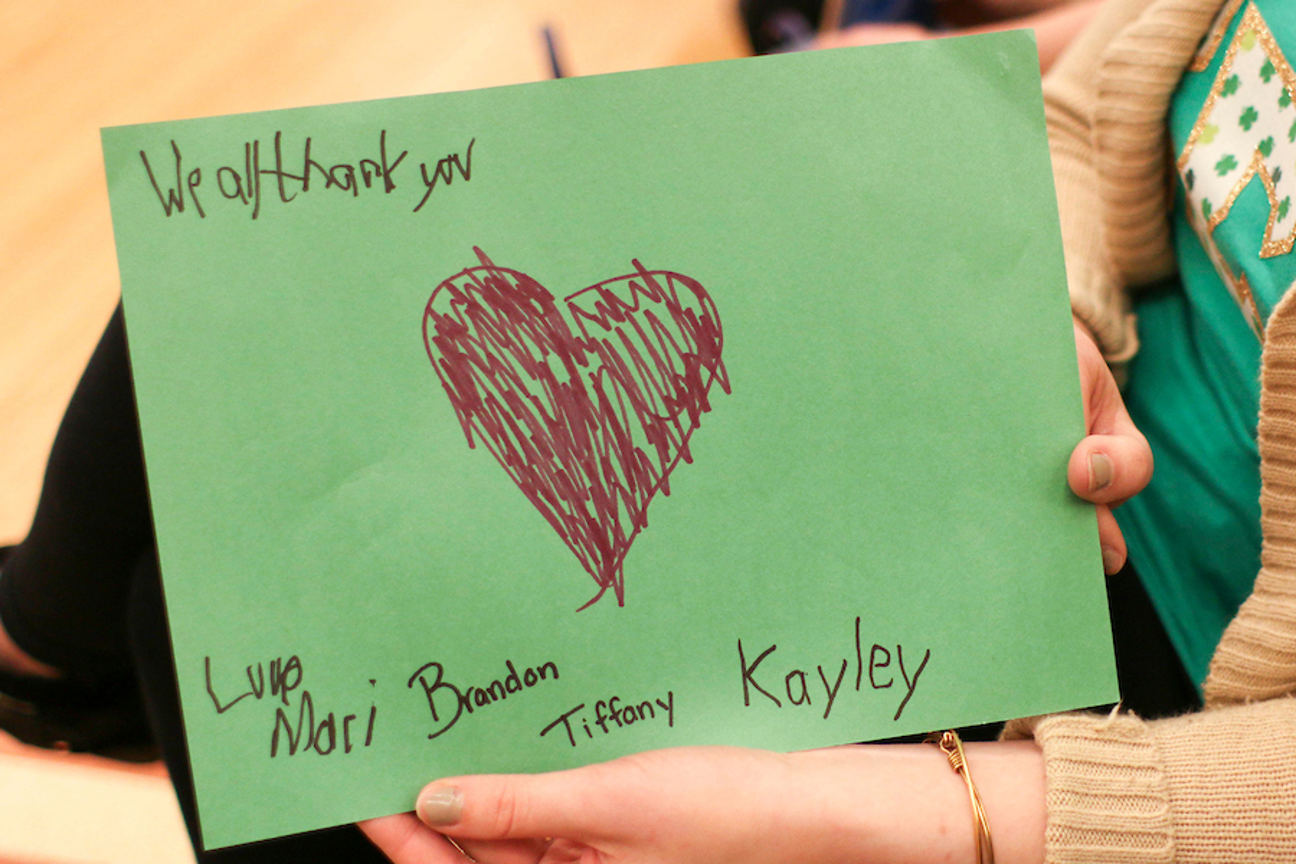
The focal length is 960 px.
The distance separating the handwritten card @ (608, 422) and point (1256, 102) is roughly 0.244 m.
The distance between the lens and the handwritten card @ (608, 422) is 0.288 m.
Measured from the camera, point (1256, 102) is 0.322 m away.
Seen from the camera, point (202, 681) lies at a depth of 0.279 m.
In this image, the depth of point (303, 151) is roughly 0.279 m.
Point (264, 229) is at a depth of 0.279 m.
